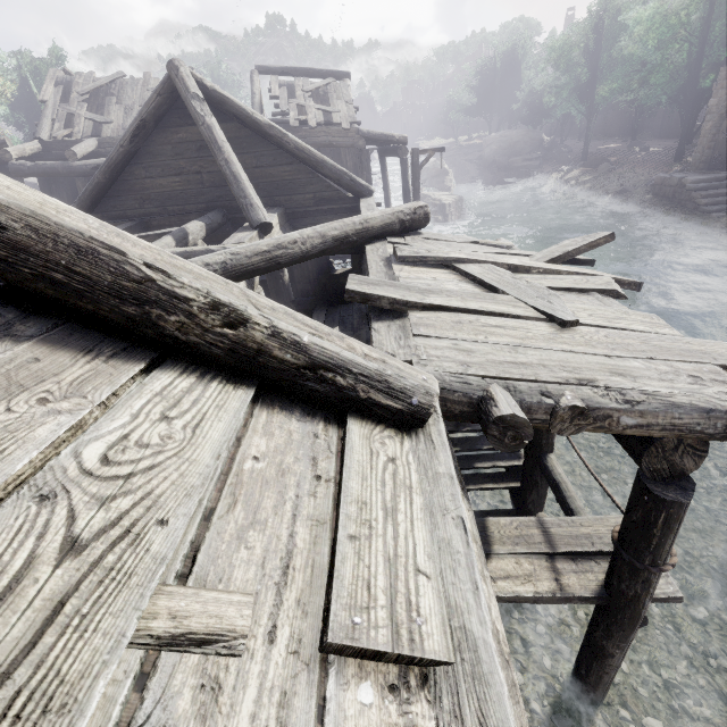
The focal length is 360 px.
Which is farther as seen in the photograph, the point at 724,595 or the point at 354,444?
the point at 724,595

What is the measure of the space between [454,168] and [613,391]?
5634 centimetres

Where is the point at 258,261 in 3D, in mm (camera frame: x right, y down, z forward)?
(-1354, -1310, 4684)

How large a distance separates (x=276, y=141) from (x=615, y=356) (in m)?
9.32

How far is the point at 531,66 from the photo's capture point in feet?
161

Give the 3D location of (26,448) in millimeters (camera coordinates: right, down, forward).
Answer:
(-989, 249, 1067)

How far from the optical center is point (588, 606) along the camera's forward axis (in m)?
6.25

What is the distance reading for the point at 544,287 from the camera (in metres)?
3.94

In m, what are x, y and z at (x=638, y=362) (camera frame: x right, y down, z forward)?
(2.25, 0.00, 2.97)

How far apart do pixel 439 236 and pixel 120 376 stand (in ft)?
18.4

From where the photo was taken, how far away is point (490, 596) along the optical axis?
1730mm

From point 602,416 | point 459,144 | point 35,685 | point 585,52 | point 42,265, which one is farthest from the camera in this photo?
point 459,144

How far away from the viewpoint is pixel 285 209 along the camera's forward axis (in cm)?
1009

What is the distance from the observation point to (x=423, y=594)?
4.18ft

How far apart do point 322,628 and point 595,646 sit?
5222 mm

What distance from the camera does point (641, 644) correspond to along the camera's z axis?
18.9 feet

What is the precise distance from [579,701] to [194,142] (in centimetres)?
1349

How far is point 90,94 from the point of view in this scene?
17156 mm

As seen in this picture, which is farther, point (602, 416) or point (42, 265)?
point (602, 416)

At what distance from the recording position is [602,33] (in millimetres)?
30969

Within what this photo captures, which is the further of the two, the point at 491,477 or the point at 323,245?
the point at 491,477

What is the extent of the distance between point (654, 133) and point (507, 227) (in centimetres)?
3589

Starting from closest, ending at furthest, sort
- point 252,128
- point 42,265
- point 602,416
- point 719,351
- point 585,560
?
point 42,265, point 602,416, point 719,351, point 585,560, point 252,128
